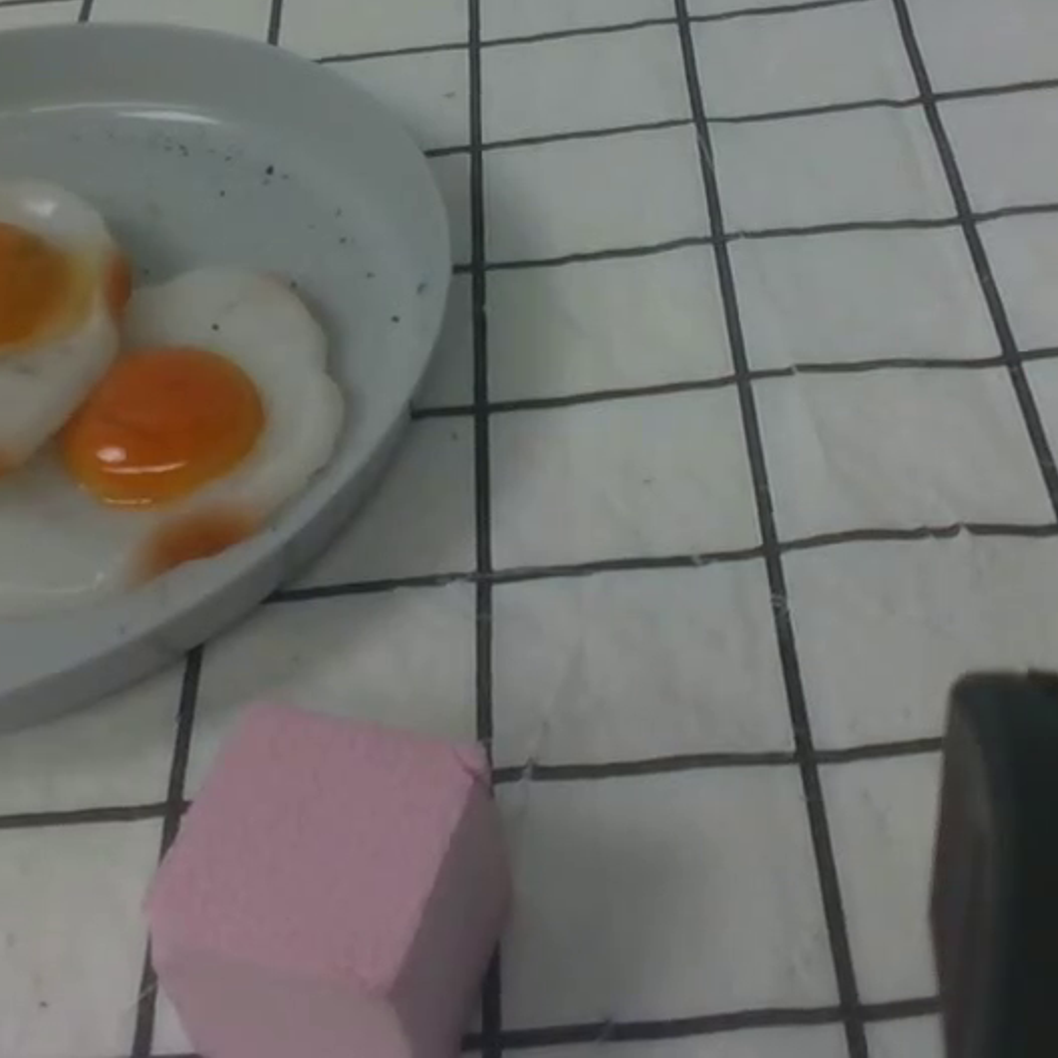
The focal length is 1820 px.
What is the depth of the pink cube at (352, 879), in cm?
24.2
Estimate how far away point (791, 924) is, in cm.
25.0
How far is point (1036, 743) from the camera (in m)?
0.10
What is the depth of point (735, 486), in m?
0.31
